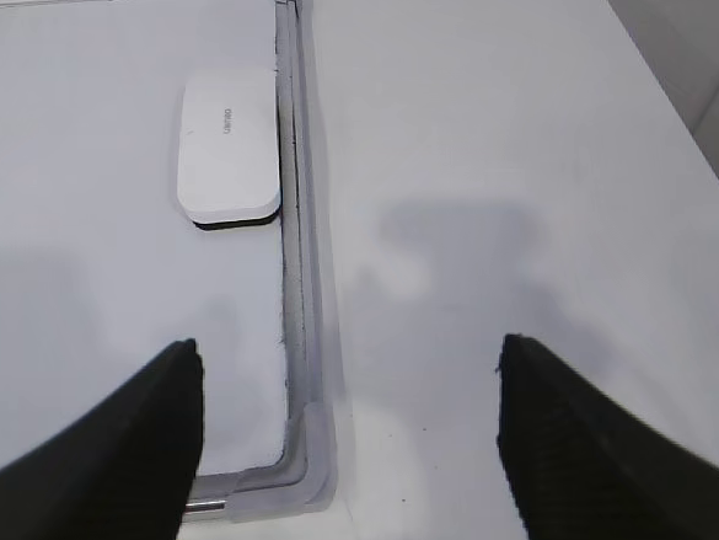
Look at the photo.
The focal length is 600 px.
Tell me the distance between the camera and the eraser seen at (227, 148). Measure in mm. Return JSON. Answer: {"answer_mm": 378}
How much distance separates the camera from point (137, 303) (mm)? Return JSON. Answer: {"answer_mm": 348}
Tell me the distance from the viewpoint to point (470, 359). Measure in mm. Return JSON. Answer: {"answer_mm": 336}
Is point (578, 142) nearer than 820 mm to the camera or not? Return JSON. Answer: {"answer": true}
